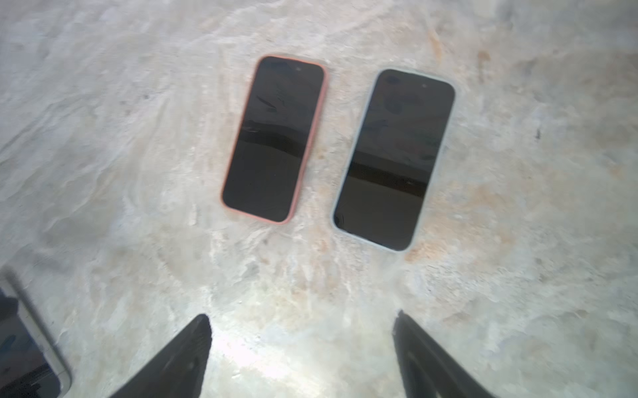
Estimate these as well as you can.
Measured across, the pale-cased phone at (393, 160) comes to 7.0 centimetres.
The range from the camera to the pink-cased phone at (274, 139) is 21.5 centimetres.
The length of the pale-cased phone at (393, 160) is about 14.8 centimetres.
